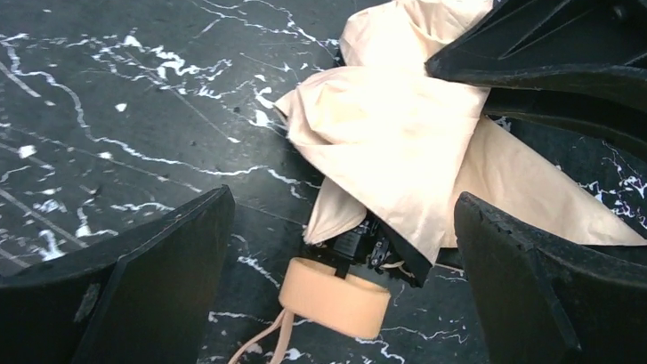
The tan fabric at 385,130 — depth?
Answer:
16.8 centimeters
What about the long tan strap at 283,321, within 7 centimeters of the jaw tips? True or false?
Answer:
false
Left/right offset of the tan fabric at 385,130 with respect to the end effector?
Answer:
right 1.9 centimeters
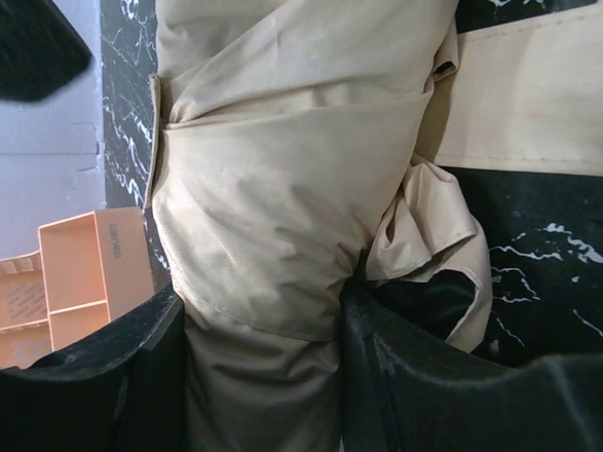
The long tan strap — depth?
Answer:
8.1 centimeters
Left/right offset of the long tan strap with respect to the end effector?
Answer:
right 5.9 centimeters
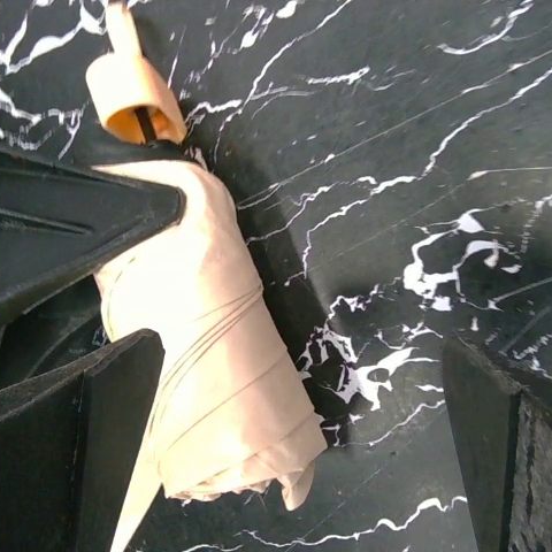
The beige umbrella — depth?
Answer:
17.6 centimeters
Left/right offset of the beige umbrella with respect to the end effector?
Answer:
left 2.4 centimeters
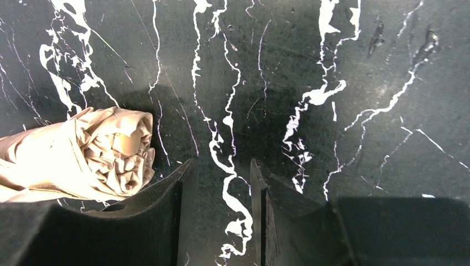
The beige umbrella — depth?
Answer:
13.7 centimeters
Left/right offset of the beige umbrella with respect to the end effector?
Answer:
left 8.0 centimeters
